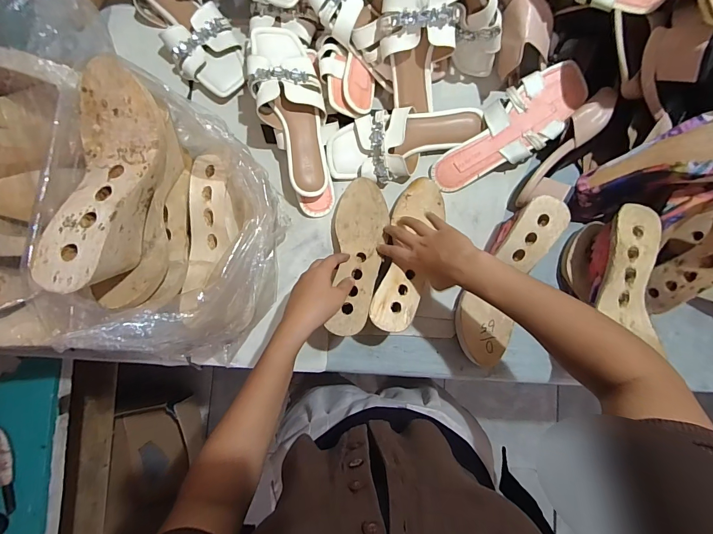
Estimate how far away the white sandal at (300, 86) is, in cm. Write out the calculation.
Edge pixels: (257, 27), (321, 193)
Real size ≈ 25.7 cm
Size in pixels = √((321 - 257)² + (193 - 27)²) = 178 px
Focal length ≈ 370 px
Distance from the camera = focal length · real size / size in pixels = 370 · 25.7 / 178 = 53.4 cm
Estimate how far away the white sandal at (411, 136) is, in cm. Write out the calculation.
Edge pixels: (326, 146), (484, 128)
Real size ≈ 24.4 cm
Size in pixels = √((484 - 326)² + (146 - 128)²) = 159 px
Distance from the camera = focal length · real size / size in pixels = 370 · 24.4 / 159 = 56.8 cm
